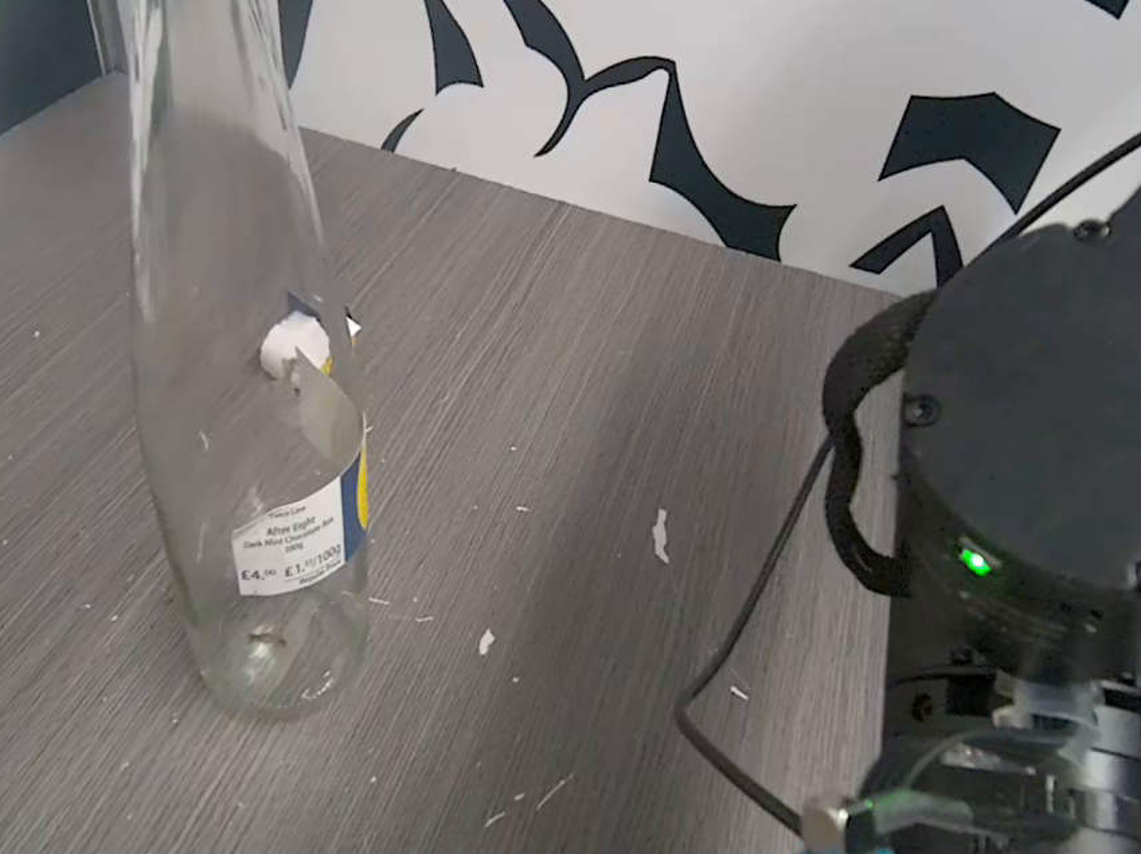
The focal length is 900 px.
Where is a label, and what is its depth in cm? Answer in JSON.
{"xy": [303, 539], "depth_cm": 30.3}
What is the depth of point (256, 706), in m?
0.365
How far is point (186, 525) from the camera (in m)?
0.295
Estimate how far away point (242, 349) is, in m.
0.258
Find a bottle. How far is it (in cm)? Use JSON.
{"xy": [249, 376], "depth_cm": 26.4}
